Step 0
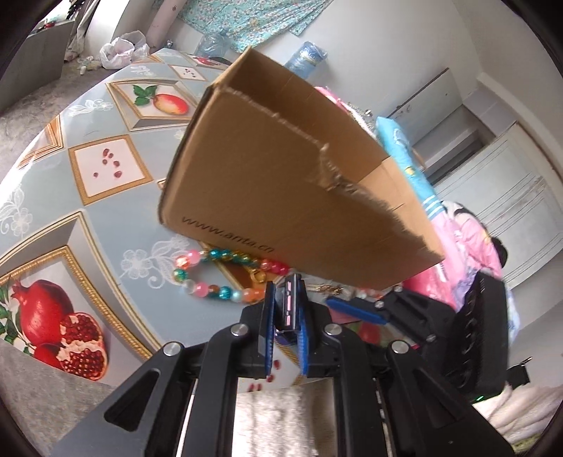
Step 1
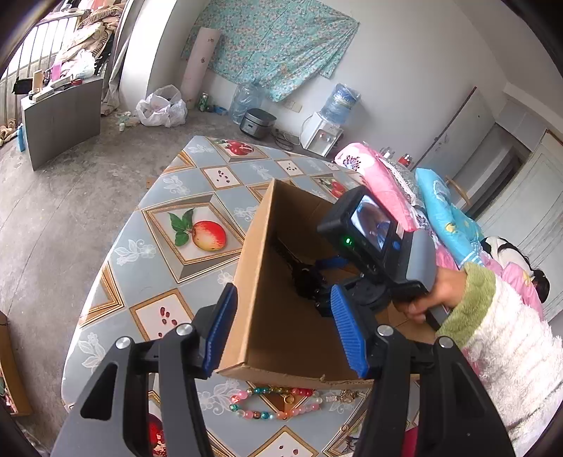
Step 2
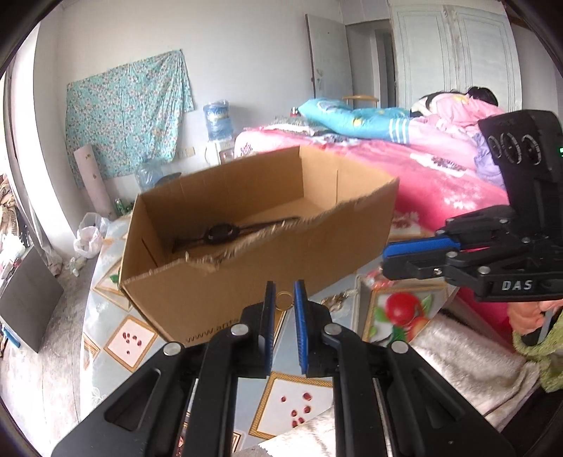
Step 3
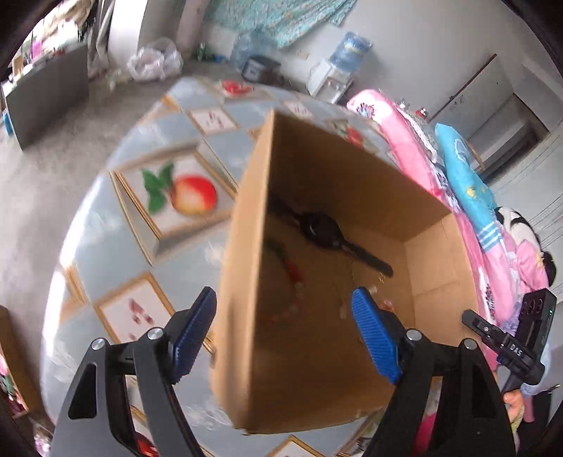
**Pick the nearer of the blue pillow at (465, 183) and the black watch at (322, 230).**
the black watch

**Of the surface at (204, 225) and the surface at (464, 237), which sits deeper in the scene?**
the surface at (464, 237)

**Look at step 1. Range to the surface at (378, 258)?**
approximately 16 centimeters

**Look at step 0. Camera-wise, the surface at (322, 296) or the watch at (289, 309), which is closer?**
the watch at (289, 309)

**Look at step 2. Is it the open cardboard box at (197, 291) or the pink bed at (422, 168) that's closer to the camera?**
the open cardboard box

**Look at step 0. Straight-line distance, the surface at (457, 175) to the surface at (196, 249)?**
approximately 315 centimeters

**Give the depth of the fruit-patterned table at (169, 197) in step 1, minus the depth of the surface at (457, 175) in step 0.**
-175 centimeters

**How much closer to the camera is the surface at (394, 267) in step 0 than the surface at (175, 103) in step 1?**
103 centimeters

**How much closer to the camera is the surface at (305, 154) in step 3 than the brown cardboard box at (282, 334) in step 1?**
5 centimeters

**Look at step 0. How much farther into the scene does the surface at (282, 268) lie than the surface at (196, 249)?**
approximately 4 centimeters

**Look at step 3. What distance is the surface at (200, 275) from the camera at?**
approximately 18 centimeters

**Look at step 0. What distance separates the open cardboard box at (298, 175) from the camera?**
approximately 11 centimeters

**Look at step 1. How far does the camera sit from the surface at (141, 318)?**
approximately 19 centimeters

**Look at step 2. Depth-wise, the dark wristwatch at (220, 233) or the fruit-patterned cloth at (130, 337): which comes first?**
the fruit-patterned cloth

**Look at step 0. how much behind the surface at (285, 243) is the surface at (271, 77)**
approximately 7 centimeters

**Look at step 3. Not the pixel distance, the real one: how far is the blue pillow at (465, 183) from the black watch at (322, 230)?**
approximately 70 centimeters

